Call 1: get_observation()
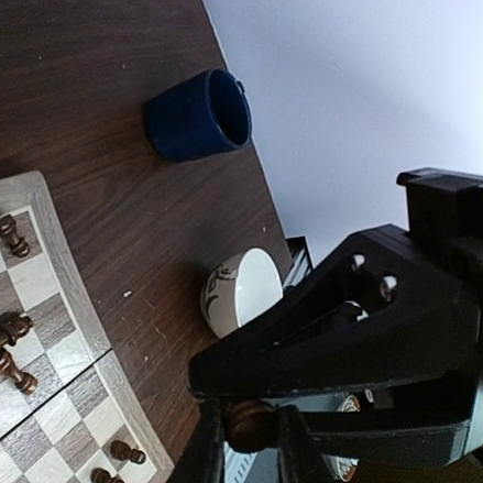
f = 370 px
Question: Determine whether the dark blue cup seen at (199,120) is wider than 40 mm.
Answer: Yes.

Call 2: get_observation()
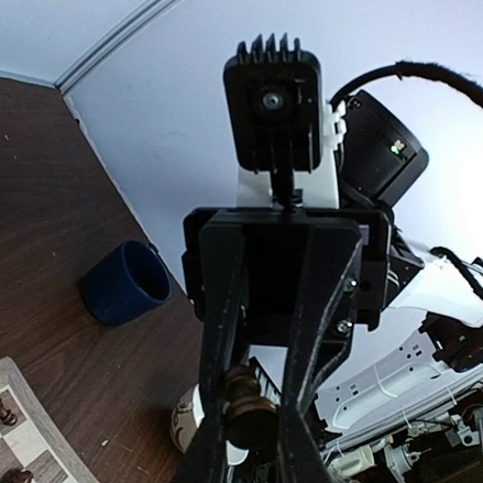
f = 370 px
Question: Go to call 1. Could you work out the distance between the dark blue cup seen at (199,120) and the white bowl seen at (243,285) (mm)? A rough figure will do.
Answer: 173 mm.

